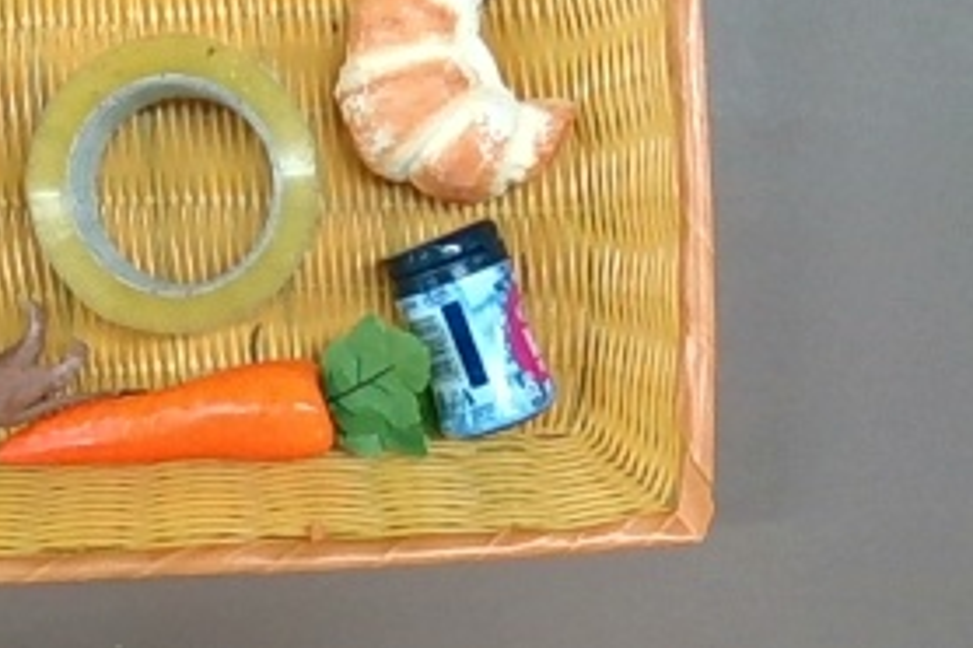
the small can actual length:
75 mm
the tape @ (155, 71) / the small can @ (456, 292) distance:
143 mm
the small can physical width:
39 mm
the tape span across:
113 mm
